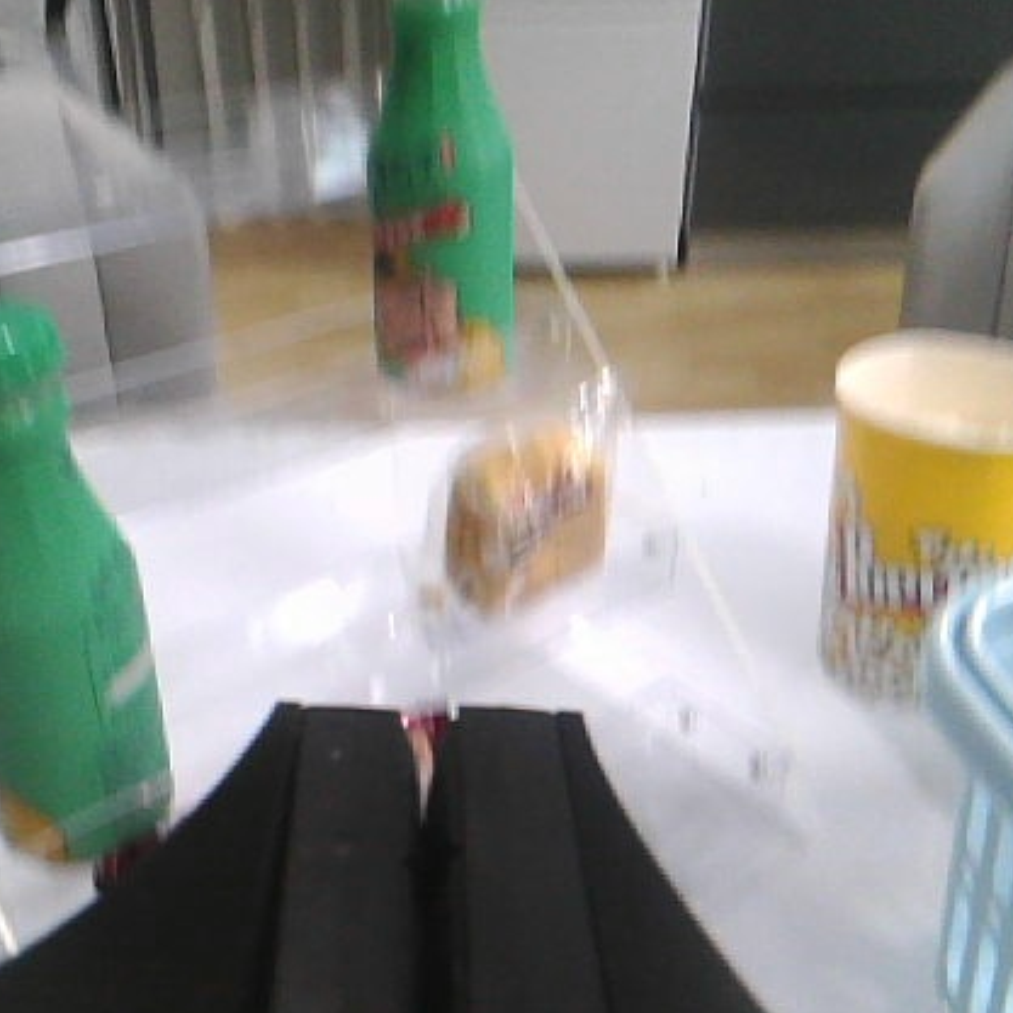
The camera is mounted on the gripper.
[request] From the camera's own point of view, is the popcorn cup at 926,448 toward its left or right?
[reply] Right
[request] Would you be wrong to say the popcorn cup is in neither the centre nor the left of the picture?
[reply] No
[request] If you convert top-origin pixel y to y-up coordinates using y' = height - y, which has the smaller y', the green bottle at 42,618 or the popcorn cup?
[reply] The green bottle
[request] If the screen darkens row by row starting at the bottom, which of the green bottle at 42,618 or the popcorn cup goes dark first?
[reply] The green bottle
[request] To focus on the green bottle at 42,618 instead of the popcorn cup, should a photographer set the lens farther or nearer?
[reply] Nearer
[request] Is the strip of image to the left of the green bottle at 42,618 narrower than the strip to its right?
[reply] Yes
